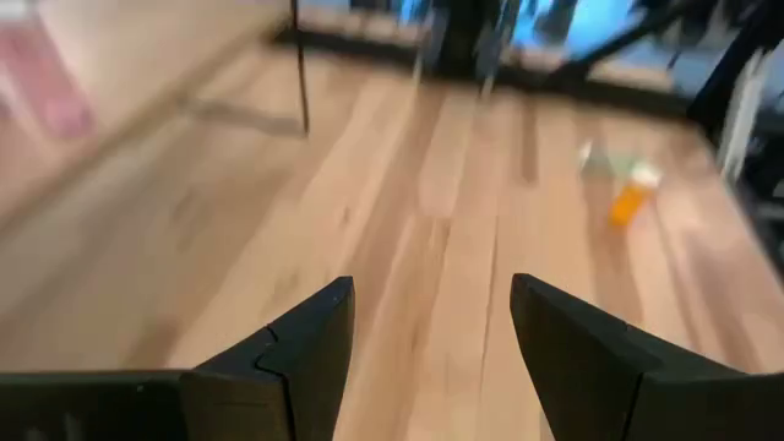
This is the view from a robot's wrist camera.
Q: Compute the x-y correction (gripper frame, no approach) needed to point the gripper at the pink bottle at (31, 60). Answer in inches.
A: left: 7.7 in / up: 2.6 in
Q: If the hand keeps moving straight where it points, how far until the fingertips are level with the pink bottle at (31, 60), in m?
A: 0.118 m
